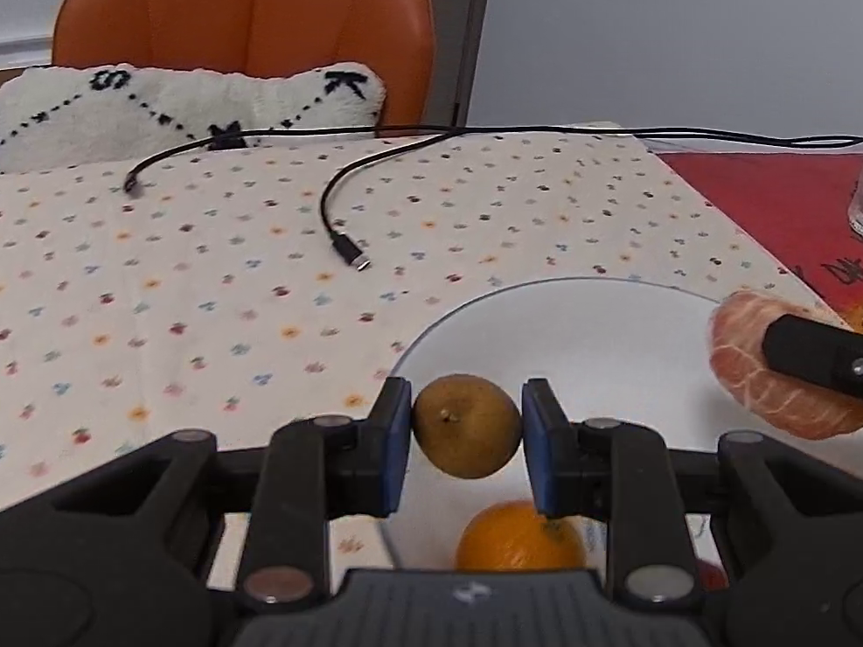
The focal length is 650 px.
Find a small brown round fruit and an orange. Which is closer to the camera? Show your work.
Small brown round fruit: pixel (464, 414), depth ~ 13.6 cm
Orange: pixel (508, 537), depth ~ 16.7 cm
Compare the depths: 13.6 < 16.7
Closer: small brown round fruit
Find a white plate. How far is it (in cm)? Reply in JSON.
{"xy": [619, 348], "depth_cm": 27.4}
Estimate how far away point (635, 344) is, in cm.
27.5
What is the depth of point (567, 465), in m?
0.105
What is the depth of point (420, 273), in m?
0.335
